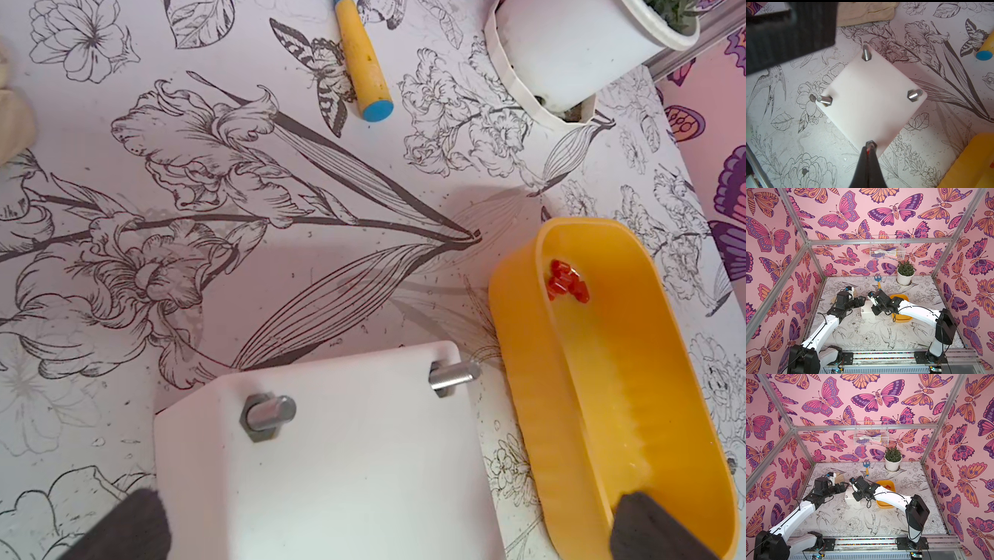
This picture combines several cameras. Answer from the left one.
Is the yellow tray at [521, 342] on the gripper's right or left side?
Right
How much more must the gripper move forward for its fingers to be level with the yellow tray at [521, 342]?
230 mm
